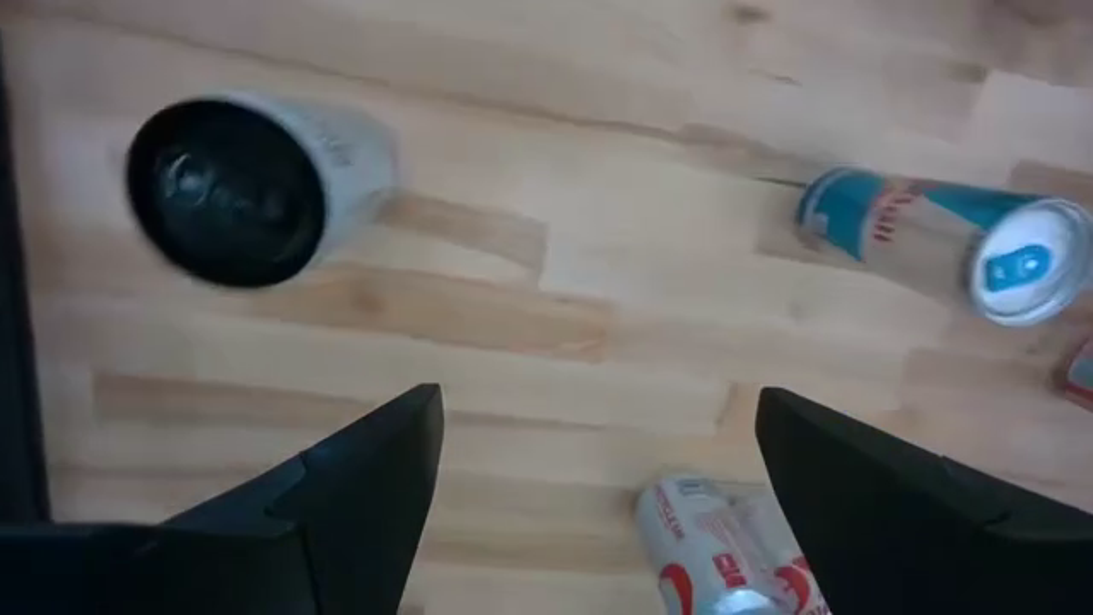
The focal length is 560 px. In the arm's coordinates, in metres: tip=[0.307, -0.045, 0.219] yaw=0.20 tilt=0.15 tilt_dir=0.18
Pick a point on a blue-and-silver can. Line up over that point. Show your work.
Blue-and-silver can: pixel (984, 246)
Spot straight below the gripper: (512, 213)
Gap right in the image ≈ 0.176 m
Gap up in the image ≈ 0.005 m (measured in the arm's xy plane; from this camera angle, the point appears below the landing spot)
Image right, in the arm's axes = (cos(yaw), sin(yaw)) = (cos(0.20), sin(0.20)) = (0.980, 0.199)
Image up, in the arm's axes = (-sin(yaw), cos(yaw)) = (-0.199, 0.980)
Move = gap right × image right + gap up × image up = 0.176 × (0.980, 0.199) + 0.005 × (-0.199, 0.980) = (0.171, 0.040) m
New position = tip + move = (0.307, -0.045) + (0.171, 0.040) = (0.478, -0.005) m
Length of the move = √(0.171² + 0.040²) = 0.176 m
Already lined up (within 0.02 m)? 0.176 ≥ 0.02, so no
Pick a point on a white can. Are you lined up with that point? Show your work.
White can: pixel (704, 554)
Spot straight below the gripper: (512, 213)
Gap right in the image ≈ 0.100 m
Gap up in the image ≈ -0.187 m
Image right, in the arm's axes = (cos(yaw), sin(yaw)) = (cos(0.20), sin(0.20)) = (0.980, 0.199)
Image up, in the arm's axes = (-sin(yaw), cos(yaw)) = (-0.199, 0.980)
Move = gap right × image right + gap up × image up = 0.100 × (0.980, 0.199) + (-0.187) × (-0.199, 0.980) = (0.135, -0.163) m
New position = tip + move = (0.307, -0.045) + (0.135, -0.163) = (0.442, -0.208) m
Length of the move = √(0.135² + (-0.163)²) = 0.212 m
Lined up (within 0.02 m)? 0.212 ≥ 0.02, so no
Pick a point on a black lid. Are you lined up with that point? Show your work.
Black lid: pixel (222, 176)
Spot straight below the gripper: (512, 213)
Gap right in the image ≈ -0.091 m
Gap up in the image ≈ 0.040 m
Image right, in the arm's axes = (cos(yaw), sin(yaw)) = (cos(0.20), sin(0.20)) = (0.980, 0.199)
Image up, in the arm's axes = (-sin(yaw), cos(yaw)) = (-0.199, 0.980)
Move = gap right × image right + gap up × image up = -0.091 × (0.980, 0.199) + 0.040 × (-0.199, 0.980) = (-0.097, 0.021) m
New position = tip + move = (0.307, -0.045) + (-0.097, 0.021) = (0.210, -0.024) m
Length of the move = √((-0.097)² + 0.021²) = 0.099 m
Lined up (within 0.02 m)? 0.099 ≥ 0.02, so no
